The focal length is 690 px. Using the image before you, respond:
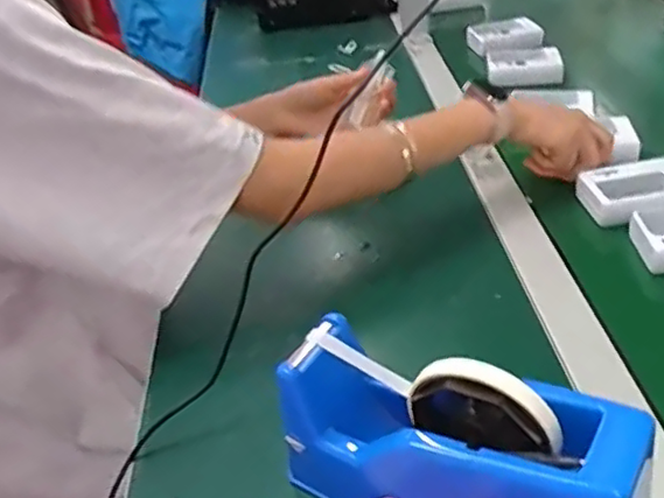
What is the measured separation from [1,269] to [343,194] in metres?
0.262

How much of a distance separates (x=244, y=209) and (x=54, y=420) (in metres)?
0.248

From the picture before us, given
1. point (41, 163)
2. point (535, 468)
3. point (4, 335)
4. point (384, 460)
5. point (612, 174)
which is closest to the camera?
point (535, 468)

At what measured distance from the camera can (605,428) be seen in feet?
1.020

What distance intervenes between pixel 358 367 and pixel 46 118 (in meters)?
0.279

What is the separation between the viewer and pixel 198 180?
531 millimetres

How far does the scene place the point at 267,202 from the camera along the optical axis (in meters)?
0.558

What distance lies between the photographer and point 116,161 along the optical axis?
51.6 cm

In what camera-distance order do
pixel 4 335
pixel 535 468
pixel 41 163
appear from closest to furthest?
1. pixel 535 468
2. pixel 41 163
3. pixel 4 335

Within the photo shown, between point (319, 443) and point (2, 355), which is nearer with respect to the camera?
point (319, 443)

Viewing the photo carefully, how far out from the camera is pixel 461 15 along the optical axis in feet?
3.925

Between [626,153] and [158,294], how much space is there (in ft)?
1.550

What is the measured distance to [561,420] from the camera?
33.0cm

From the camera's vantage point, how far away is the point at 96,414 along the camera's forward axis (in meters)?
0.615

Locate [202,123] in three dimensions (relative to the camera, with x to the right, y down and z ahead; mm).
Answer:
(-93, -92, 529)

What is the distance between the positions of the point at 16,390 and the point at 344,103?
0.409m

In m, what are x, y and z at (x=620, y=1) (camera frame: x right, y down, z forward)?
(0.567, -0.486, 1.323)

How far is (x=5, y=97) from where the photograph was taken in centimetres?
48.6

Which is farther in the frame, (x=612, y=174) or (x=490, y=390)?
(x=612, y=174)

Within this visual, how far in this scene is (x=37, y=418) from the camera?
598 mm

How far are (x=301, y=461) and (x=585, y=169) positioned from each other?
16.37 inches

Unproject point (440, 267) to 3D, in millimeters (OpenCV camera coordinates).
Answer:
(95, 16, 588)
